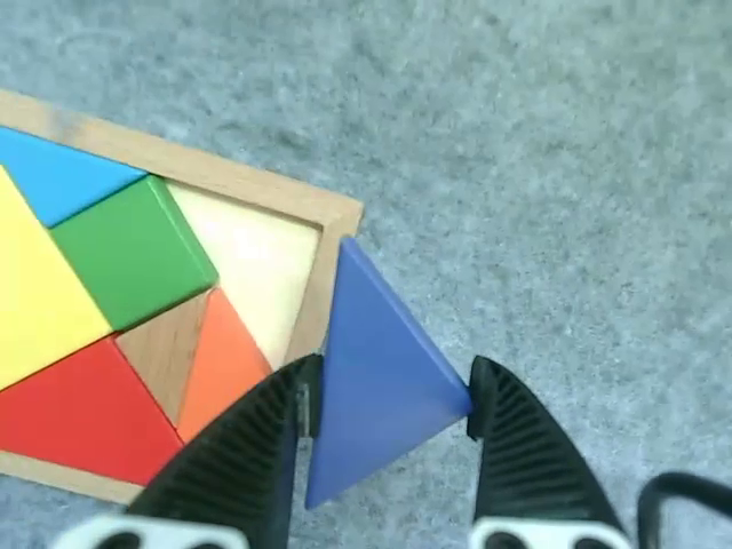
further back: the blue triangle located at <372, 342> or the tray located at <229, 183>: tray
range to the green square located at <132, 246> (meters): 0.152
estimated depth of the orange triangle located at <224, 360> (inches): 6.3
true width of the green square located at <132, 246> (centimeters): 3.6
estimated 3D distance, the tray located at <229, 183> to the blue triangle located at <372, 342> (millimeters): 72
